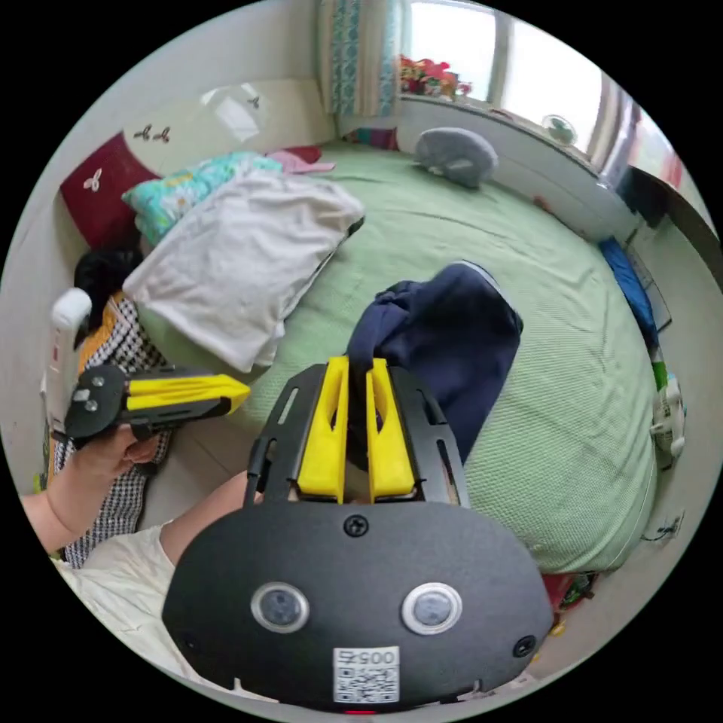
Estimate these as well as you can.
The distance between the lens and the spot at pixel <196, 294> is 24.6 cm.
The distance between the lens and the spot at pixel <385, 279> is 40.2 cm.
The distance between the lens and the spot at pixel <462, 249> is 45.5 cm.
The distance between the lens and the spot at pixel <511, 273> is 42.4 cm.
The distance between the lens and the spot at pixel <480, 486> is 24.3 cm.
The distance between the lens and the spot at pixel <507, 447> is 26.5 cm.
